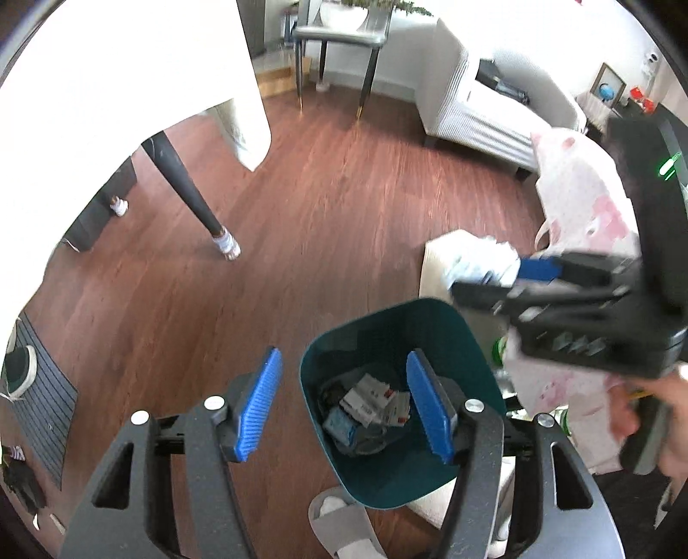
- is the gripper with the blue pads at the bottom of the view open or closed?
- it's open, with a wide gap between the two blue pads.
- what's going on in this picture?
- a gripper with blue pads is held over a dark teal bin with some trash in it, on a reddish-brown wooden floor in a room with a white-covered table, a chair and a light sofa, while a hand holds another gripper on the right.
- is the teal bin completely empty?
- no, there are some bits of trash at the bottom of it.
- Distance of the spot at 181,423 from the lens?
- 6.9 centimetres
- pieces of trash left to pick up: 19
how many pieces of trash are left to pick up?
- 19 pieces
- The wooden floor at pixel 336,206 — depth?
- 77.4 centimetres
